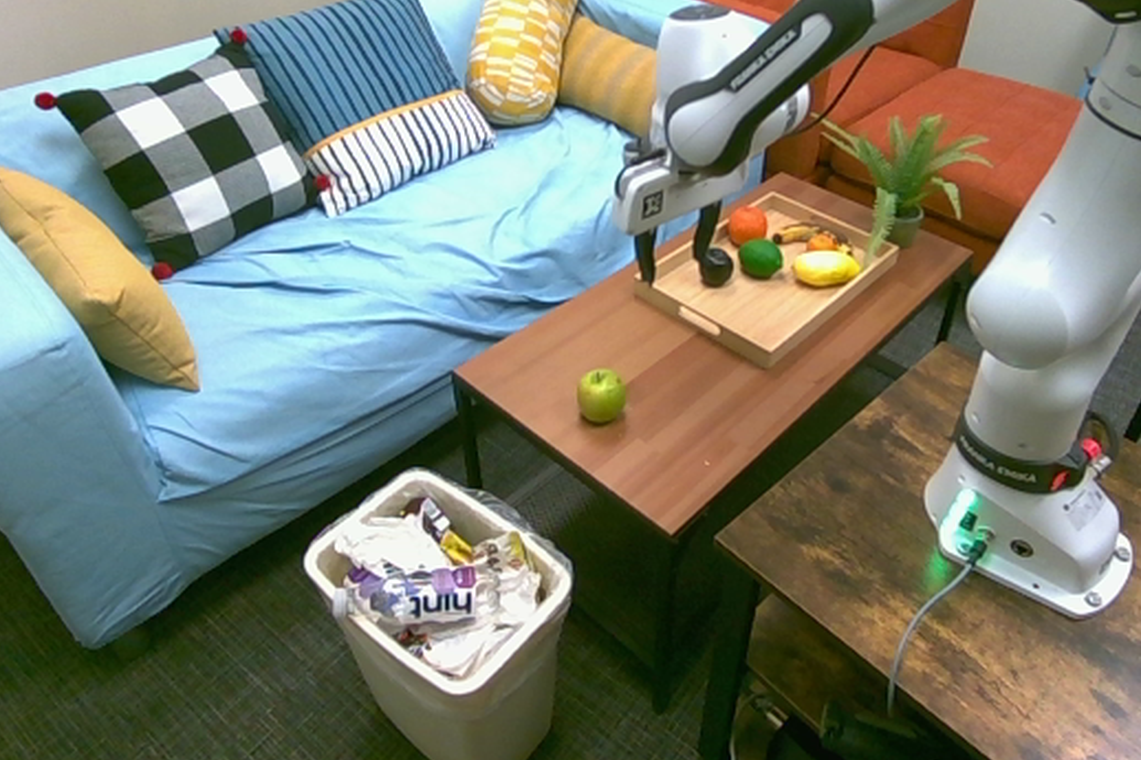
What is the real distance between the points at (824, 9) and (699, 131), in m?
0.169
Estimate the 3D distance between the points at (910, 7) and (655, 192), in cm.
37.5
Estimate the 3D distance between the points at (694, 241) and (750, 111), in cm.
35.1
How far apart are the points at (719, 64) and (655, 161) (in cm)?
14.1
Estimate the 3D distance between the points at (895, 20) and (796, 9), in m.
0.087
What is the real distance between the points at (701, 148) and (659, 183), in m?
0.164
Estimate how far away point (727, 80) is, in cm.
84.0
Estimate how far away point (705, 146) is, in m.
0.872
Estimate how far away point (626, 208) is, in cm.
102.4
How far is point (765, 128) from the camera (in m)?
0.896
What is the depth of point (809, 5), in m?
0.774
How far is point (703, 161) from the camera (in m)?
0.883
